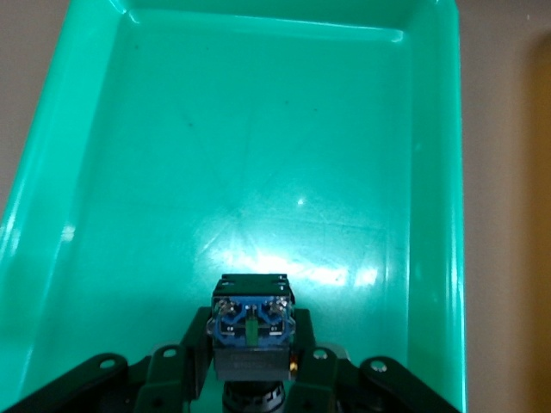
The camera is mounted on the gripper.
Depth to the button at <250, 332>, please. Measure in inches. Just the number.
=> 5.2
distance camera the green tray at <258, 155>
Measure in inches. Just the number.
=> 8.5
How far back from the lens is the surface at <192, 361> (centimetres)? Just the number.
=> 12.3
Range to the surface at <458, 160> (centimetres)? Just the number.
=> 19.0
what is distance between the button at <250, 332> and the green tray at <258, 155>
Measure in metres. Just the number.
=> 0.119
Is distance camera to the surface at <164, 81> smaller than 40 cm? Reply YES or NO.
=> YES.
